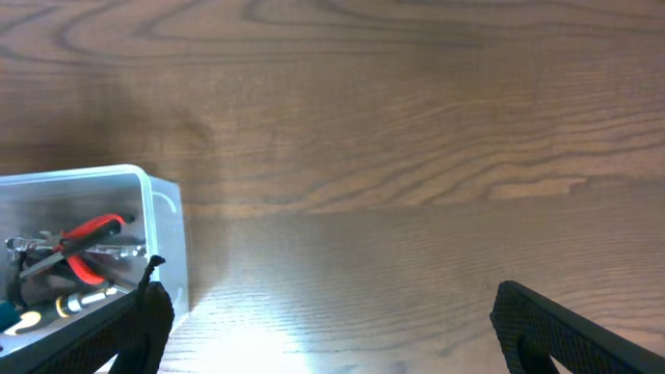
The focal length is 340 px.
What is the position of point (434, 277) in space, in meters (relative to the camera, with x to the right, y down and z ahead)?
(0.126, 0.110, 0.401)

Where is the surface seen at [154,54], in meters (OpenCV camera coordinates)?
(-0.223, -0.167, 0.426)

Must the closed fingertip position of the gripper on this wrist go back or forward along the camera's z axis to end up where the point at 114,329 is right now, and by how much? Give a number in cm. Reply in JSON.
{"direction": "back", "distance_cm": 2.2}

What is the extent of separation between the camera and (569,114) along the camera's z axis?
1.358ft

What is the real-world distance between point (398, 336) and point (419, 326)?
27 millimetres

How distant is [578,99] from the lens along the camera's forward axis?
41.5cm

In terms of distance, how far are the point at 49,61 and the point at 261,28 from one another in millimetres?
275

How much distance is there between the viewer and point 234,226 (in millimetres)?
409

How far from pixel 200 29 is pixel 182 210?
0.231 metres

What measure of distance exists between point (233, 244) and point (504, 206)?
0.331m

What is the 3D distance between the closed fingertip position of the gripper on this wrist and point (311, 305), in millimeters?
325

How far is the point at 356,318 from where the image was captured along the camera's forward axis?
1.308 feet

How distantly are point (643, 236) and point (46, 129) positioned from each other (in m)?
0.747

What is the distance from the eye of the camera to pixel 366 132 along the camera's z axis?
0.415 m

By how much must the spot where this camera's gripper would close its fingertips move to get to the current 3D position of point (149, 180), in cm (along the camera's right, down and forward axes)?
(-17.2, -4.0, 22.5)

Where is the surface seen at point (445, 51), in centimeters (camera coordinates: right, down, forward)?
(14.5, -16.8, 42.2)

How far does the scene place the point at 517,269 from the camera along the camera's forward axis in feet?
1.314

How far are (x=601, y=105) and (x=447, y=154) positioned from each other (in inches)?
7.98

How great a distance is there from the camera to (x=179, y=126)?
41.9 cm

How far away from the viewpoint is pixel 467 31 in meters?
0.423

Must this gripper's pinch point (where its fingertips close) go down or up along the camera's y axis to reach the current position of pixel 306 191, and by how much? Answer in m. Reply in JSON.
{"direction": "up", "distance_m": 0.027}

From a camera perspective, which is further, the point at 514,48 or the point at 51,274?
the point at 514,48

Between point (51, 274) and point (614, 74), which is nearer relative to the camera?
point (51, 274)

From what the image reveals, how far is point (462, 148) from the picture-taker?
41.2cm
